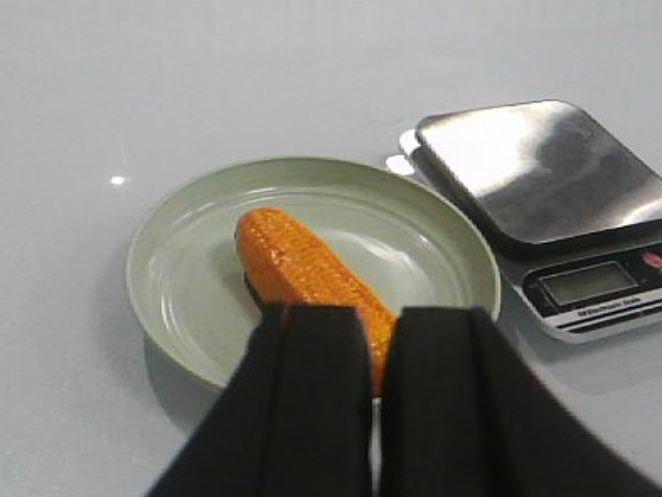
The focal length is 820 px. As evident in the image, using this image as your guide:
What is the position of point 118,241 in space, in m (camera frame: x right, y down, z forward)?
(-0.122, -0.004, 0.487)

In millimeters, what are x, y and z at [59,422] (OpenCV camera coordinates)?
(-121, 77, 391)

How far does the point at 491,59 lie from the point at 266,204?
30.9cm

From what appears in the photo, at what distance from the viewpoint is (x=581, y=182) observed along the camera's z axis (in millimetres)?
509

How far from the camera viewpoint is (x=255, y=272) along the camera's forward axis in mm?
431

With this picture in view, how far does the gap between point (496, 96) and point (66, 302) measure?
37.8 cm

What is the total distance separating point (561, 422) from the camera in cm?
8.7

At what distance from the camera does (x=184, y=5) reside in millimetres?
743

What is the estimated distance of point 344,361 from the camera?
0.10 m

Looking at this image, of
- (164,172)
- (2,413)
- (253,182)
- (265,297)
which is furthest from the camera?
(164,172)

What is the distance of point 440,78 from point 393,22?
0.355 ft

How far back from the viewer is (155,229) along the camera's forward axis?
0.46m

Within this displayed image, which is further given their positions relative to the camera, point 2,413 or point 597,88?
point 597,88

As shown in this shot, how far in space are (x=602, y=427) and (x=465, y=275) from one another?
10.6cm

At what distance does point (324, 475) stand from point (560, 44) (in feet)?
2.42

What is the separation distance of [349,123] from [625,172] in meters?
0.20

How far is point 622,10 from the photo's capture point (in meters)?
0.83

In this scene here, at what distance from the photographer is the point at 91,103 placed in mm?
602

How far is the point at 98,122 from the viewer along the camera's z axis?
1.914 feet

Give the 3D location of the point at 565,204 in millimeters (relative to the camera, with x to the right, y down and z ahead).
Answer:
(140, -26, 488)

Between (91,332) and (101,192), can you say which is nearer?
(91,332)

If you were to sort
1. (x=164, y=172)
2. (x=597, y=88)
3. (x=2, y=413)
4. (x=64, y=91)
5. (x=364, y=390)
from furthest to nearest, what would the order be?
1. (x=597, y=88)
2. (x=64, y=91)
3. (x=164, y=172)
4. (x=2, y=413)
5. (x=364, y=390)
